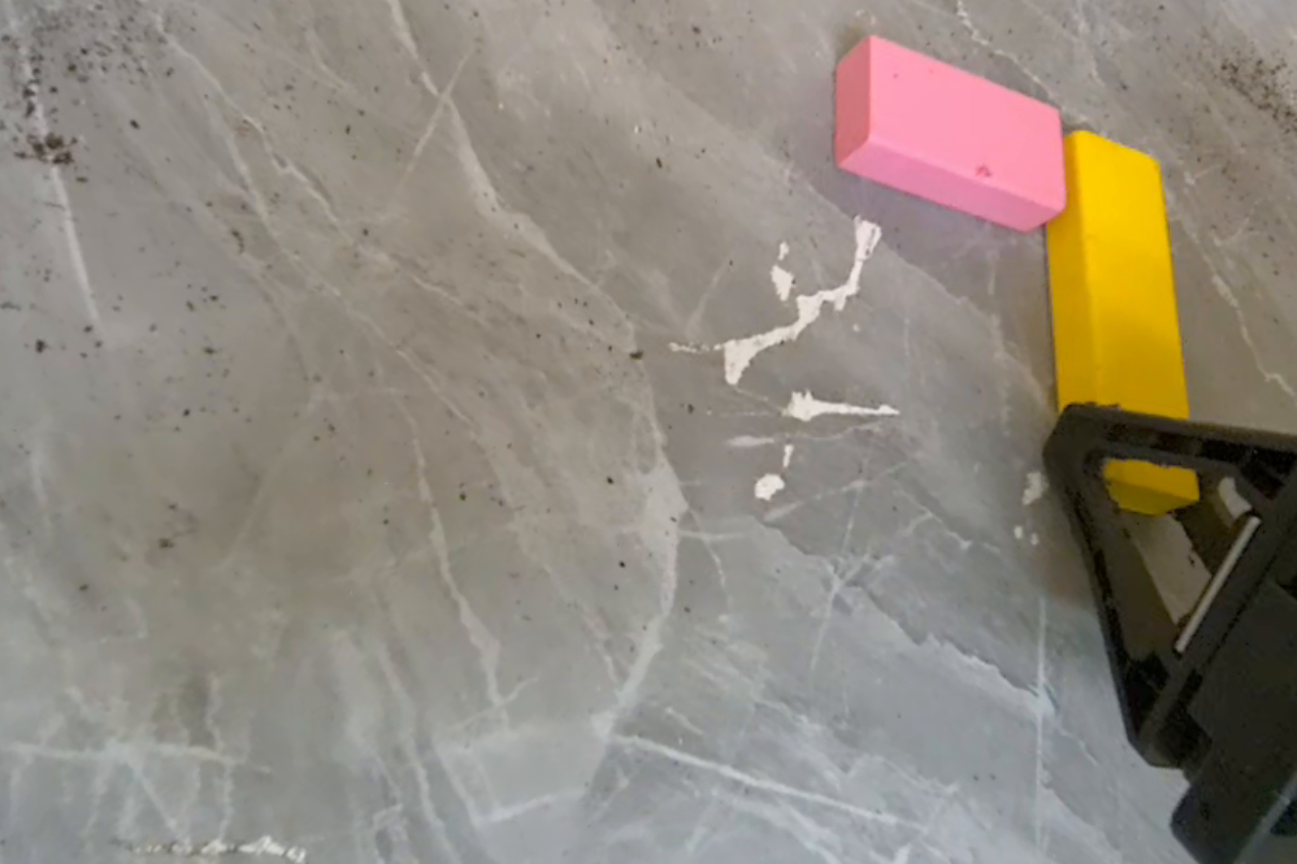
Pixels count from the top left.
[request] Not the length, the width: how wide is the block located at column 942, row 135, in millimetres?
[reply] 32 millimetres wide.
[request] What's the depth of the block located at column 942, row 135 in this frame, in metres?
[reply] 0.251 metres from the camera.
